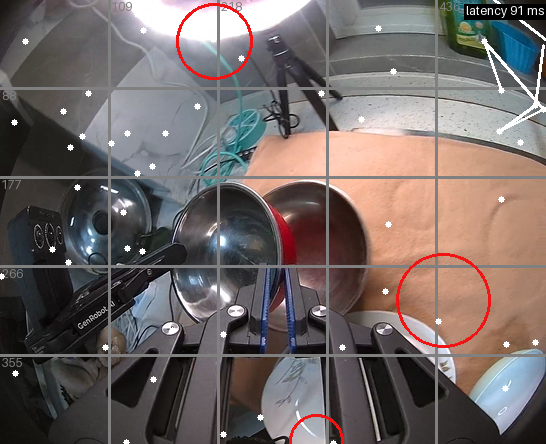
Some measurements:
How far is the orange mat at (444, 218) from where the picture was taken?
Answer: 17.5 centimetres
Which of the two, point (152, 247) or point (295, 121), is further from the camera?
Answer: Point (152, 247)
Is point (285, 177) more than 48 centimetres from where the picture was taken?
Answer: No
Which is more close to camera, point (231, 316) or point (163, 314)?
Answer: Point (231, 316)
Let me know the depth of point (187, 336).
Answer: 6.6 centimetres
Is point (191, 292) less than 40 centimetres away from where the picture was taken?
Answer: Yes
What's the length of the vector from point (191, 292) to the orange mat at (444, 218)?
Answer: 26.6 centimetres
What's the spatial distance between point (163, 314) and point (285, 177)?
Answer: 41.0 centimetres
